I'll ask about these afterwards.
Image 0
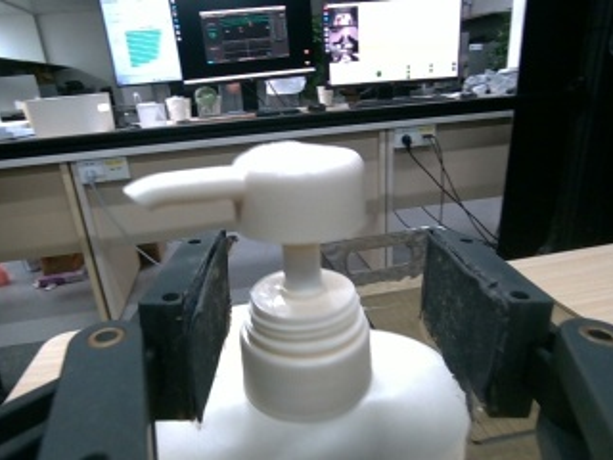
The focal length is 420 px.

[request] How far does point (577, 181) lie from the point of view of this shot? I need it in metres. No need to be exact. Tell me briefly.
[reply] Depth: 1.3 meters.
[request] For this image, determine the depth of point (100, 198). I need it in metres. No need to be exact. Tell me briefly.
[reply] 1.6 meters, roughly.
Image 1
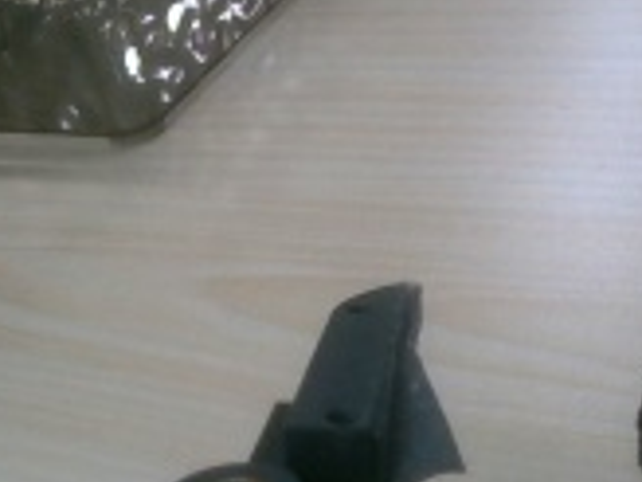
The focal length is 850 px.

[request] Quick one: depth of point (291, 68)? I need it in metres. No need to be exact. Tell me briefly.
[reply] Maybe 0.3 meters.
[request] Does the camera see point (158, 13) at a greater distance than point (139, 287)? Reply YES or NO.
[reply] YES.
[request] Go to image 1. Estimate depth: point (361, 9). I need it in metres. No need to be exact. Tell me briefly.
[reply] Depth: 0.4 meters.
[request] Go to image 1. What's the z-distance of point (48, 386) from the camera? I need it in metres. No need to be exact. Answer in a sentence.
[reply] It's roughly 0.2 meters from the lens.
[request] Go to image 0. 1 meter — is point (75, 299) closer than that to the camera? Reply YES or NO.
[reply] NO.
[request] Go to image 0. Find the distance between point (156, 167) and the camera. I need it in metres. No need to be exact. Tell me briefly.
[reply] Roughly 1.6 meters from the viewpoint.
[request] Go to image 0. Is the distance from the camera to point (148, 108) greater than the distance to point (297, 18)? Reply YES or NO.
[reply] NO.
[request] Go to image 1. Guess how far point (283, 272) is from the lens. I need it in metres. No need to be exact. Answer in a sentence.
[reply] Its depth is about 0.2 meters.
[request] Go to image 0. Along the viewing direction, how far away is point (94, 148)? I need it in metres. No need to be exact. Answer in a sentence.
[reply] Its depth is about 1.0 meters.
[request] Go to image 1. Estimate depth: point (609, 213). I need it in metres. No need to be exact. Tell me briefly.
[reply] About 0.2 meters.
